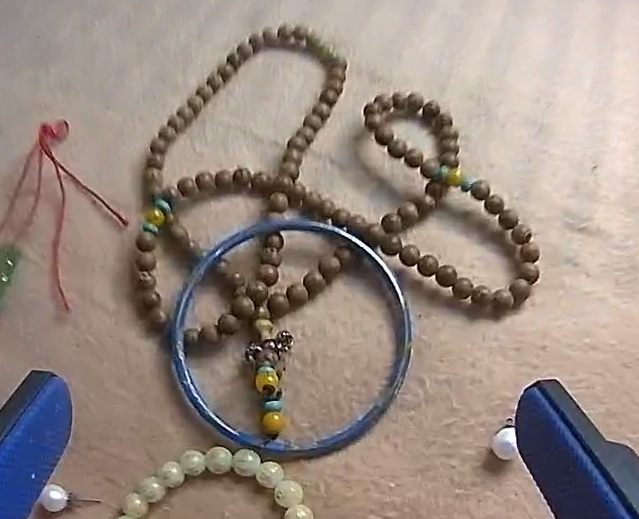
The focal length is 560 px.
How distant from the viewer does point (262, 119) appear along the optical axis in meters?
0.21

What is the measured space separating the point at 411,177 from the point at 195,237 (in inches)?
2.99

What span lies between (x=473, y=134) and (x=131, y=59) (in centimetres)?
15.0

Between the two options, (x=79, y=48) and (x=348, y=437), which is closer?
(x=348, y=437)

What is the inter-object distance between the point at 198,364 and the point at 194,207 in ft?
0.18

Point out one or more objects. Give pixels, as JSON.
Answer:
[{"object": "long brown wooden bead string", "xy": [285, 183]}, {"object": "tiny white pearl earring", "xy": [55, 498]}, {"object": "blue ring bangle", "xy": [398, 322]}]

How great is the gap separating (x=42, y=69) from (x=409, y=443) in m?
0.23

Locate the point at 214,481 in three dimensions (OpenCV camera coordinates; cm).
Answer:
(-2.9, 6.4, 15.0)

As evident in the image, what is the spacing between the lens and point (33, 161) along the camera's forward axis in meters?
0.21

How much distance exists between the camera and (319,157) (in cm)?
19.7

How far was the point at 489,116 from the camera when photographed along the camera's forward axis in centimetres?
19.9

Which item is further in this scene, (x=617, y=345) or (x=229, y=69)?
(x=229, y=69)

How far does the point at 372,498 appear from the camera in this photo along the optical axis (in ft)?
0.47

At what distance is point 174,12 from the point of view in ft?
0.79

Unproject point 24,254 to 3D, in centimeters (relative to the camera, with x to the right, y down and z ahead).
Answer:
(-10.8, -0.1, 18.7)

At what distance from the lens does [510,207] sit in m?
0.18

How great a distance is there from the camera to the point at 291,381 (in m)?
0.16

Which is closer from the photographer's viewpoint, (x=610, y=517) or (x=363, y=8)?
(x=610, y=517)
